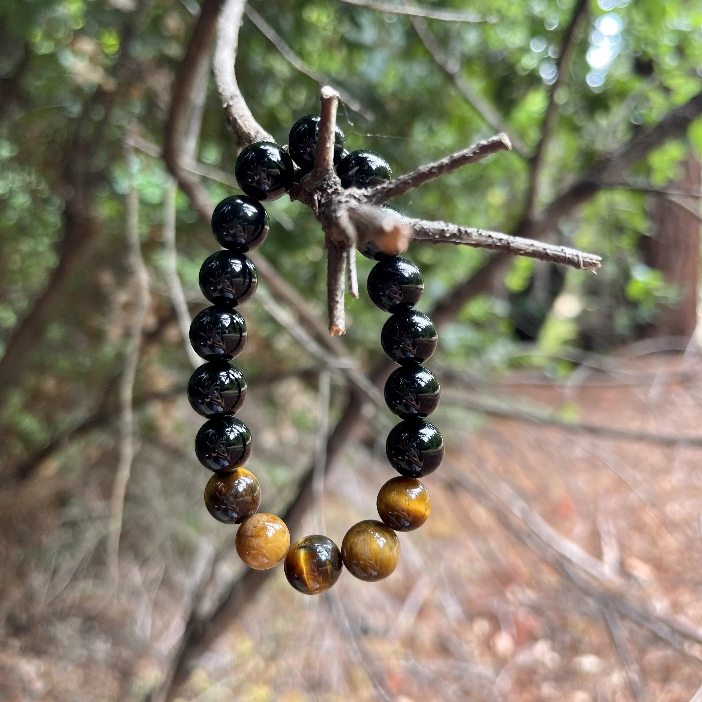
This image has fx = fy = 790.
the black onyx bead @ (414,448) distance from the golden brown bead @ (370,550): 1.9 cm.
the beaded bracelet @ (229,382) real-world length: 8.0 cm.
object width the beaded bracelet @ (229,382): 4.3 cm.
